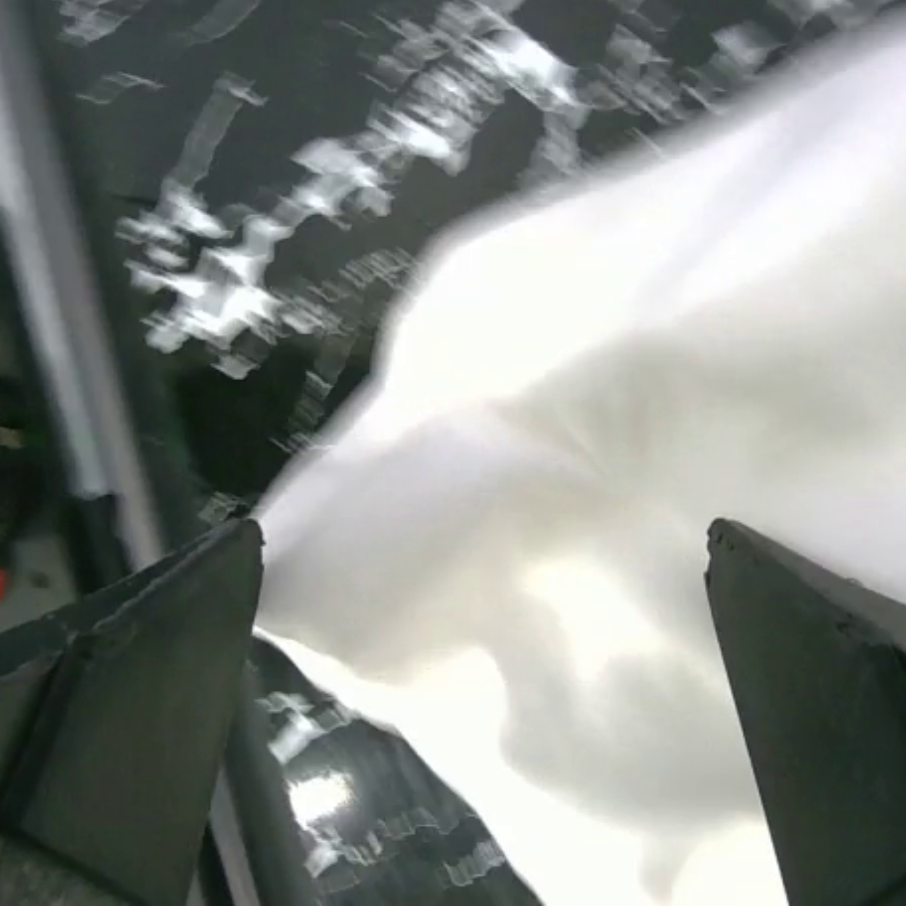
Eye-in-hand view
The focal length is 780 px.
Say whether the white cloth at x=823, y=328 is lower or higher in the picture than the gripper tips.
higher
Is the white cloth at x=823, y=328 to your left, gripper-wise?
no
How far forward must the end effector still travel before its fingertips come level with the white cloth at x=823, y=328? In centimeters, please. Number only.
4.3
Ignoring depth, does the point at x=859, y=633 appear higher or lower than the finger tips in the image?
lower
